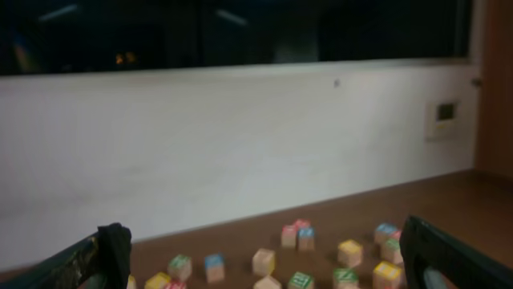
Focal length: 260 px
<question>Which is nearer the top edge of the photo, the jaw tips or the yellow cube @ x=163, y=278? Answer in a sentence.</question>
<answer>The jaw tips are closer to the top edge than the yellow cube @ x=163, y=278.</answer>
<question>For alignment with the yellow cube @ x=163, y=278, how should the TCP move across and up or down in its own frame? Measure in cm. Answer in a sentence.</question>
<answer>In the gripper's frame, pointing the fingers straight at the yellow cube @ x=163, y=278 calls for a shift of 15.7 cm left and 32.0 cm down.</answer>
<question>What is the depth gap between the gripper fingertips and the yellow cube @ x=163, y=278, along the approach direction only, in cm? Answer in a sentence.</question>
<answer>Moving straight along its axis, the tool tip reaches the level of the yellow cube @ x=163, y=278 after 22.1 cm.</answer>
